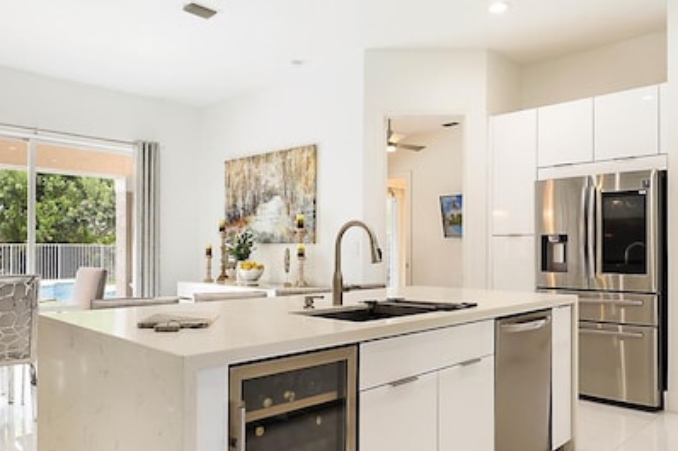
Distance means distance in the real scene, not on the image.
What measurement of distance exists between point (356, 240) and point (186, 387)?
3.95 metres

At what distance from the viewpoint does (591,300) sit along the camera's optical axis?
4052 millimetres

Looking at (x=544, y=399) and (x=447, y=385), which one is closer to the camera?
(x=447, y=385)

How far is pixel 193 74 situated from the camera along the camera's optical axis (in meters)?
5.67

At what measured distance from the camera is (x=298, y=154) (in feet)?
18.5

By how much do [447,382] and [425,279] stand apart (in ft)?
16.0

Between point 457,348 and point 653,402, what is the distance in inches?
102

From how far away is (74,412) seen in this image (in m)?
1.60

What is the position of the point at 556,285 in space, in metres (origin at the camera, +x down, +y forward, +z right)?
(0.48, 4.24, 1.72)

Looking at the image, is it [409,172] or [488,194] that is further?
[409,172]

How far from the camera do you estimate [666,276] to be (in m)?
3.89

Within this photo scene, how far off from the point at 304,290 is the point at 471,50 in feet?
8.73

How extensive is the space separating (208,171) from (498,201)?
3.74m

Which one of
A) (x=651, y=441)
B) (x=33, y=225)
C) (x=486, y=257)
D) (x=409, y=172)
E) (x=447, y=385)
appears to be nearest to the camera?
(x=447, y=385)

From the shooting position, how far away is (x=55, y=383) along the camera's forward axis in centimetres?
172

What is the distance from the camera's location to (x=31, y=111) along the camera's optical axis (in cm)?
563

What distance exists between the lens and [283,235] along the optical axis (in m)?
5.81

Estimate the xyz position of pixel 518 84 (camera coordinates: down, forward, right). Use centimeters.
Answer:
(-139, 540, 177)

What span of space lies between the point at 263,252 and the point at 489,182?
8.58ft

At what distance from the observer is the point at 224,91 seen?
6279 millimetres

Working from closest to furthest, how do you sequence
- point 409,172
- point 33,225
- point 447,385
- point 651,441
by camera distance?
point 447,385 < point 651,441 < point 33,225 < point 409,172

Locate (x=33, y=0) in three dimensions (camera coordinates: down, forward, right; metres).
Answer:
(-1.64, 3.97, -2.24)

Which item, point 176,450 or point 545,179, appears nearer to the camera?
point 176,450
